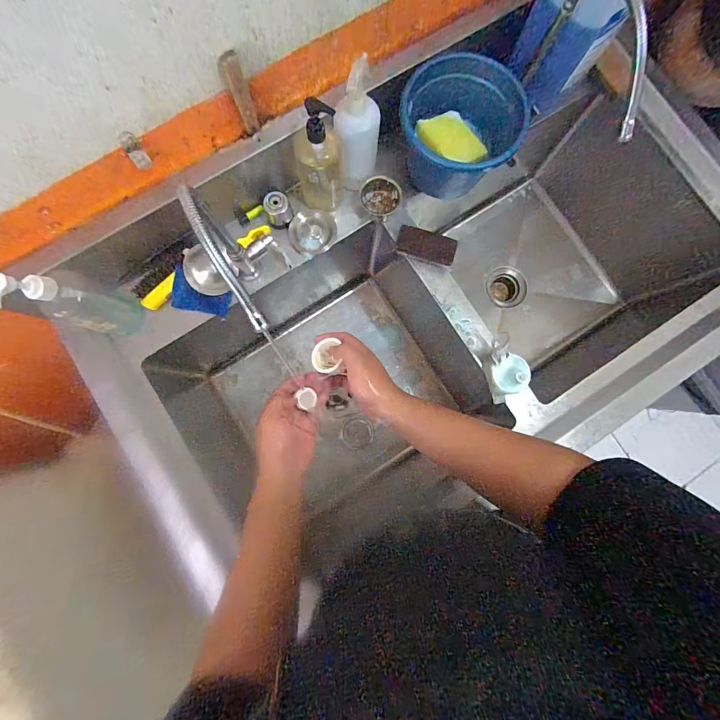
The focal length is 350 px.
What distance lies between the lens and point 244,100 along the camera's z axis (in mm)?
472

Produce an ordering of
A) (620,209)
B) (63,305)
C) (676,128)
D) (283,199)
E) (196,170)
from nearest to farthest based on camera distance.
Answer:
1. (63,305)
2. (196,170)
3. (283,199)
4. (676,128)
5. (620,209)

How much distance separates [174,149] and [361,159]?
27.3 cm

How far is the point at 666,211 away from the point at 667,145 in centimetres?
12.9

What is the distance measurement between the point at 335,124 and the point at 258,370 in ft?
1.896

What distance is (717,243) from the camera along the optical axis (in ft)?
2.221

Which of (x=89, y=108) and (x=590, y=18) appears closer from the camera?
(x=89, y=108)

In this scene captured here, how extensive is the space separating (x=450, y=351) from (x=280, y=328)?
0.437 metres

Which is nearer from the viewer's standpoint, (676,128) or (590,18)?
(590,18)

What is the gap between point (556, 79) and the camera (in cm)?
55.3

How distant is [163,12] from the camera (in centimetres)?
35.4

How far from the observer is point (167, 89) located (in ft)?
1.357

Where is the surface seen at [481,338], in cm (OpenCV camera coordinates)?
(21.3, -3.7, 61.0)

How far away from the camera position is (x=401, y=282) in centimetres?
87.7

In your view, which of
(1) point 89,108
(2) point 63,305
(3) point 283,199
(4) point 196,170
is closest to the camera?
(1) point 89,108

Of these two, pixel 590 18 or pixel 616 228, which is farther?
pixel 616 228

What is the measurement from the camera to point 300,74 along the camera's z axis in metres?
0.500

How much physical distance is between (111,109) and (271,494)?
0.488 metres

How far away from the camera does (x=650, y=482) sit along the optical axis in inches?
12.63

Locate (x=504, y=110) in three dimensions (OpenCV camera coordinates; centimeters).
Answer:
(23.7, -41.0, 57.0)

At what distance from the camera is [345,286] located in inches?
35.82

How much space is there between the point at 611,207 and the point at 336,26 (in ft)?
2.493

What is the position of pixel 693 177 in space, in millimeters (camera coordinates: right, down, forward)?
(654, -358, 681)
